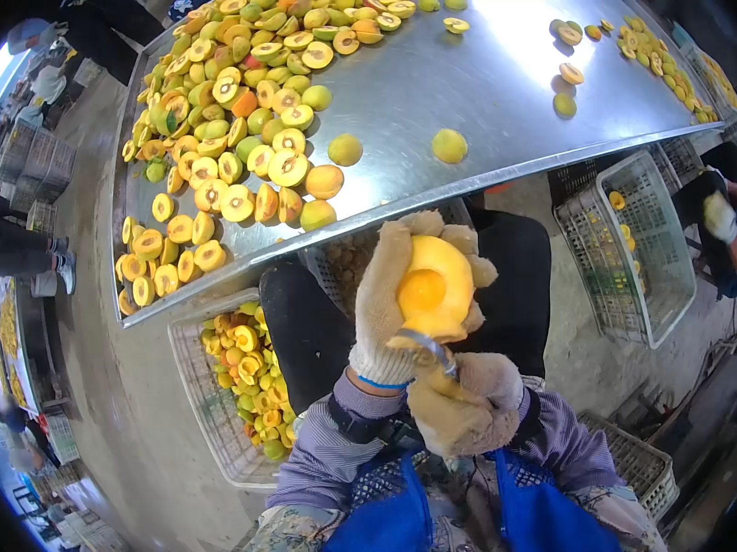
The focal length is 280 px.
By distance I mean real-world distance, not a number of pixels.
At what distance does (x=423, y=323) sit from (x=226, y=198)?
1.462 feet

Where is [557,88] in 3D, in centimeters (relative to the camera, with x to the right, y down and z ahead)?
(40.6, -39.9, 40.4)

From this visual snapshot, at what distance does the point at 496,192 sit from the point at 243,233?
28.81 inches

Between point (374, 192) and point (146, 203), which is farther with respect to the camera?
point (146, 203)

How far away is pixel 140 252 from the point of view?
1.431ft

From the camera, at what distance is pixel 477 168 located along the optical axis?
1.434 ft

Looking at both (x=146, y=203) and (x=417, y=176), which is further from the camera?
(x=146, y=203)

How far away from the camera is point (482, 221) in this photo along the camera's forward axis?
0.53m

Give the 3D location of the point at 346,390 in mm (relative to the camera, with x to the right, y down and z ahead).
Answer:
(-20, 105, 244)

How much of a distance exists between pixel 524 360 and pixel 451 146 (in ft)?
1.24

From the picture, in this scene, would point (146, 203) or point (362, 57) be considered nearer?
point (362, 57)

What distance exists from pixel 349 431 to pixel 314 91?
0.55 meters

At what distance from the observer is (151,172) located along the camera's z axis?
50.2 cm

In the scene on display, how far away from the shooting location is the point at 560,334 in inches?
29.02

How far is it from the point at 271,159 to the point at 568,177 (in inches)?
35.33

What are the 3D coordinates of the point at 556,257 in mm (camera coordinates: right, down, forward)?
(594, -55, 753)

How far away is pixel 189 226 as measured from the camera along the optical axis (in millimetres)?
475

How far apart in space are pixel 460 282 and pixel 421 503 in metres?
0.16

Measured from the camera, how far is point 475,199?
0.80 meters

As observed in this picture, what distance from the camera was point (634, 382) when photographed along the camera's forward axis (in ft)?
2.11

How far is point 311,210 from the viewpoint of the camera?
0.44 metres
